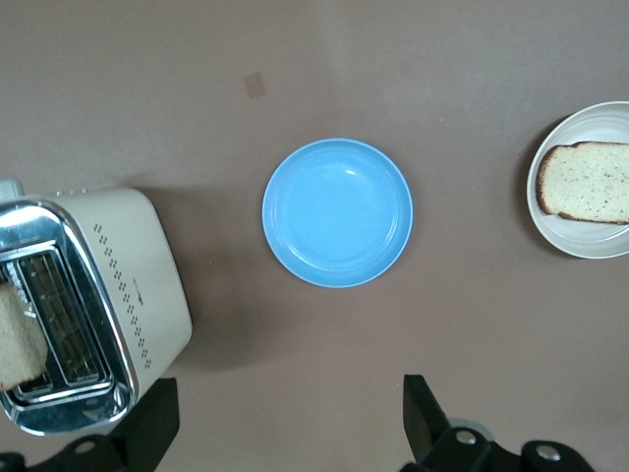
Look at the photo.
What's the minimum gripper opening that fits around the blue plate near [337, 211] (cm)? 20.1
Who's farther from the camera here, the blue plate near [337, 211] or the toaster? blue plate
depth of the beige plate near [591, 120]
Report lengths in cm. 48.0
